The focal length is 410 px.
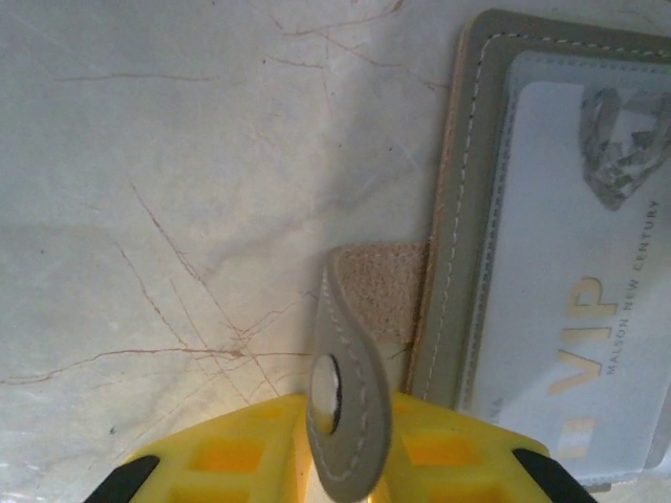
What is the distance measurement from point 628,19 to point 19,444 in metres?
0.142

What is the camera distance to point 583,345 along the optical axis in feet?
0.299

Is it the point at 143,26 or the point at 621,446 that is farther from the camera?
the point at 621,446

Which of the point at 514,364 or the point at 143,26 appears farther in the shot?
the point at 514,364

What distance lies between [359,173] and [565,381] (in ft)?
0.223

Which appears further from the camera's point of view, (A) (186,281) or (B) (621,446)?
(B) (621,446)

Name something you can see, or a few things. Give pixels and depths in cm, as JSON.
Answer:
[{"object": "whitish card", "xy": [566, 262], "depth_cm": 8.5}]

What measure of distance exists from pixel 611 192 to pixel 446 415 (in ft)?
0.184

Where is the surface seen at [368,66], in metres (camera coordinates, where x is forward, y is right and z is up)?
(0.071, 0.007, 0.032)

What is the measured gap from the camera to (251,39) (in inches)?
2.62

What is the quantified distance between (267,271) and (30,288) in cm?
4.2

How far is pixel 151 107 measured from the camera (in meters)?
0.067

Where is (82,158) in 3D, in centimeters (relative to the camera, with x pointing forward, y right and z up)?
(6.8, -4.1, 1.6)

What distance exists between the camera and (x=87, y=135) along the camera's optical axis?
0.067 metres

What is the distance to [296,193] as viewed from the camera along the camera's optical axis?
0.075m

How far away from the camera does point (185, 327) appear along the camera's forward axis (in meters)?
0.079

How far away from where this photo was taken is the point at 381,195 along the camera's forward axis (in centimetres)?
7.8

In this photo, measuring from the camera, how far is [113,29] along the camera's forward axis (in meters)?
0.063
